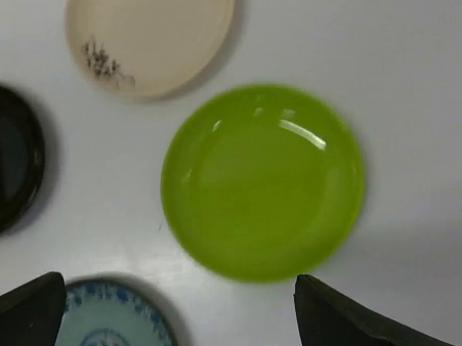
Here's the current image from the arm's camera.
Query: Relative to the cream plate at pixel <141, 42>, which way is the green plate at pixel <262, 175> in the photo: right or left?
Result: right
Query: Starting at the cream plate at pixel <141, 42> in the picture, would you move down or up to reach the green plate at pixel <262, 175>?
Result: down
